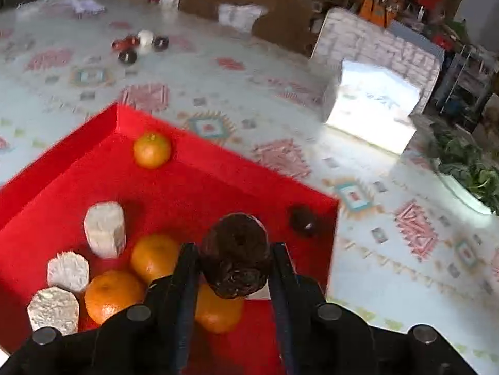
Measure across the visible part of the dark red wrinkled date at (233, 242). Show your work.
Physical size: about 3.3 cm
Opposite edges: (230, 213), (240, 298)
Size in the image = sqrt((240 - 230)^2 + (298 - 213)^2) = 86 px
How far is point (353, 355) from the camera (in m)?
0.057
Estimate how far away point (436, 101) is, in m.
3.386
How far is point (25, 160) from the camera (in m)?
0.252
